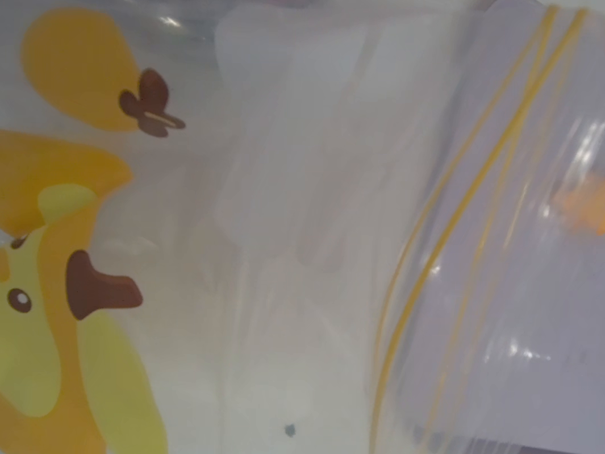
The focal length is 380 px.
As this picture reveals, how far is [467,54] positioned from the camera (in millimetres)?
242

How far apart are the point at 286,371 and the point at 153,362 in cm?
6.6

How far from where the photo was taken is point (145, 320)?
18.8 centimetres

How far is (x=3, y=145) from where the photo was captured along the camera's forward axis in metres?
0.184

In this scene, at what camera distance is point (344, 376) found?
0.210 m

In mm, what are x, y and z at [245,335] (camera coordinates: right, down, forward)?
(-28, 54, 197)

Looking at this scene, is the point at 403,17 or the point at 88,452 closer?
the point at 88,452

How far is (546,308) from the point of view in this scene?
0.243 meters

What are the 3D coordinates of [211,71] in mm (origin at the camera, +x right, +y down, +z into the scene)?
(-44, -71, 206)

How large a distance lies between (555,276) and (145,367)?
0.260 metres

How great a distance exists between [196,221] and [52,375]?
0.090 meters

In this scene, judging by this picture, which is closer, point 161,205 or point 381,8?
point 161,205

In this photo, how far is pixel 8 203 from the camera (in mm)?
182

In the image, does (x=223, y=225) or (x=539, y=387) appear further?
(x=539, y=387)

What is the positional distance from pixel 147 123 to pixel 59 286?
8.0 centimetres

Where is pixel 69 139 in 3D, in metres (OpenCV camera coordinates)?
(-0.103, -0.035, 0.189)

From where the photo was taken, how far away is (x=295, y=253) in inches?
8.04

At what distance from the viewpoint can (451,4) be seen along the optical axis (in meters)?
0.246

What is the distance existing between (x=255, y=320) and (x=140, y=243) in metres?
0.065

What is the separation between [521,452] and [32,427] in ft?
0.920

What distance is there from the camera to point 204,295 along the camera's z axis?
194 mm
